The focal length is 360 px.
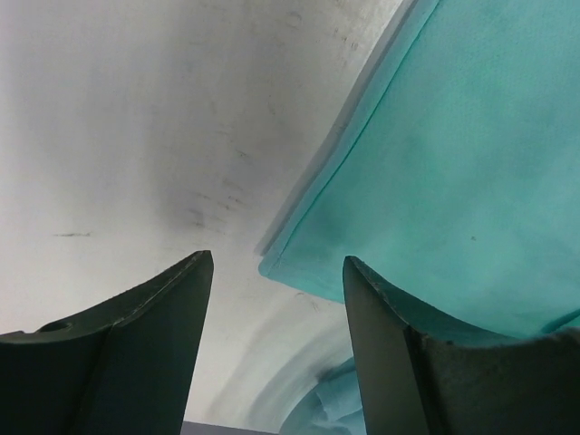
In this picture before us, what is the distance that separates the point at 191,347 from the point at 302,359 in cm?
13.8

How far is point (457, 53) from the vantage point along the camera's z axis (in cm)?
11.9

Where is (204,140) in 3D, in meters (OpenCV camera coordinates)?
(-0.032, -0.031, 0.137)

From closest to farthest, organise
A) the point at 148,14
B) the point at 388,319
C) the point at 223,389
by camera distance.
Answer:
the point at 388,319, the point at 148,14, the point at 223,389

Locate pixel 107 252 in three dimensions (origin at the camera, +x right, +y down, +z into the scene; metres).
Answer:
(-0.089, 0.015, 0.174)

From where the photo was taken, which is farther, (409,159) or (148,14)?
(409,159)

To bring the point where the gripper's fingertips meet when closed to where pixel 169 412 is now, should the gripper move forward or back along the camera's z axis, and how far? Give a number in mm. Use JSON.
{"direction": "back", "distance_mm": 48}

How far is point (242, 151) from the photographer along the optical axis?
0.462 feet

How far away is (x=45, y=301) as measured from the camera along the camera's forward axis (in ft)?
0.648

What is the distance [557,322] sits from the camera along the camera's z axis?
0.224m

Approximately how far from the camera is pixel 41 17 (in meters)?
0.109

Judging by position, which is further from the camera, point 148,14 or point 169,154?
point 169,154

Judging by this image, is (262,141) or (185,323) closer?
(185,323)

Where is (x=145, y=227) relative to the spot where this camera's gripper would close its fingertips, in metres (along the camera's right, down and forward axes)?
(-0.061, -0.015, 0.015)

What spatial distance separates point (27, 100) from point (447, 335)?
0.151 m

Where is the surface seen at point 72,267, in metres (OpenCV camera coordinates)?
(-0.110, 0.024, 0.181)

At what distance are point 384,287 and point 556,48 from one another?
0.330ft

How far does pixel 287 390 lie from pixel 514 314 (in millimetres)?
168

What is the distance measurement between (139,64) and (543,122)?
0.494 feet

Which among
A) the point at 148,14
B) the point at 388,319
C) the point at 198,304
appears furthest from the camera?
the point at 198,304

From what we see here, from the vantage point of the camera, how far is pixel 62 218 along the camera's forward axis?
16.0 centimetres

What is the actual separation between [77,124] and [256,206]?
7.6 centimetres

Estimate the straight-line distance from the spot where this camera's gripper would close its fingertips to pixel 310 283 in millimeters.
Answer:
50

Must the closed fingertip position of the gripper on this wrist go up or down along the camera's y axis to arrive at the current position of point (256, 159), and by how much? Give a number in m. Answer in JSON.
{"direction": "up", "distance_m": 0.042}

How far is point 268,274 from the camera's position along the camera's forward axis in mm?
188

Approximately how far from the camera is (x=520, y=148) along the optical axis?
0.143m

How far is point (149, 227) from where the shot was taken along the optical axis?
16.5cm
